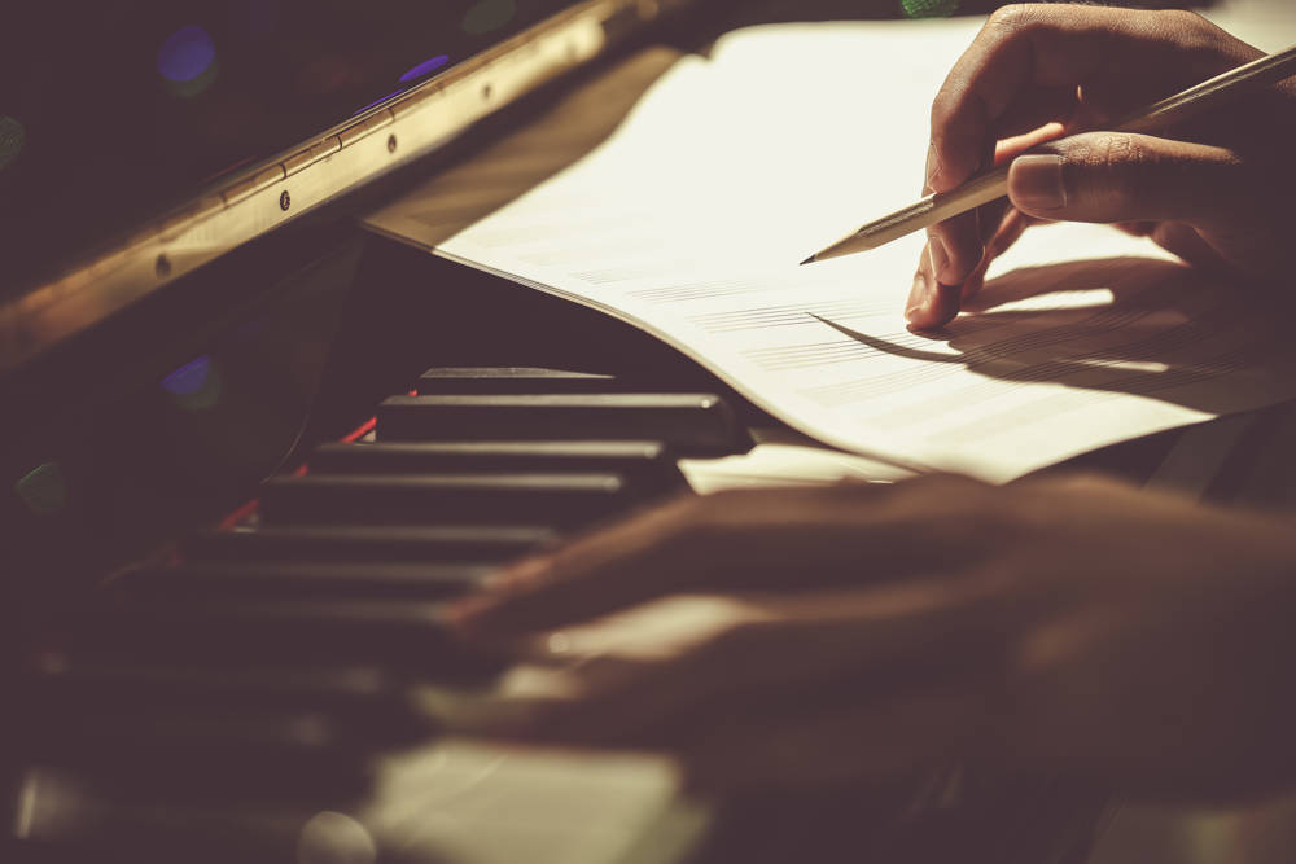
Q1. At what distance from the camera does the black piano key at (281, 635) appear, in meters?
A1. 0.282 m

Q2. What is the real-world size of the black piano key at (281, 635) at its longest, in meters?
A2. 0.085 m

